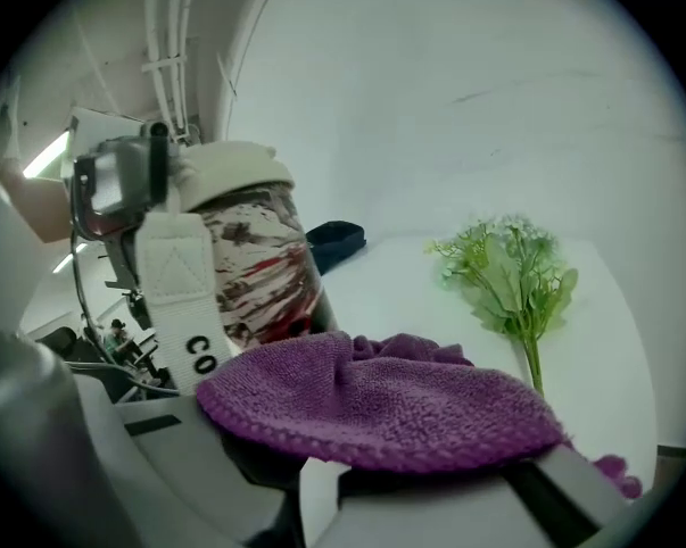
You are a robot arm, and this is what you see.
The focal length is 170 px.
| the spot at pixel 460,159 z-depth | 306 mm. |
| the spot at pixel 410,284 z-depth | 259 mm. |
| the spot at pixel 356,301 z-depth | 273 mm. |
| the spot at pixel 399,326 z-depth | 193 mm. |
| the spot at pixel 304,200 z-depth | 884 mm. |
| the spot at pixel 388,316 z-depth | 215 mm. |
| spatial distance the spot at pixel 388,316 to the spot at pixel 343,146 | 597 mm. |
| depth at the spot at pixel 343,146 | 529 mm. |
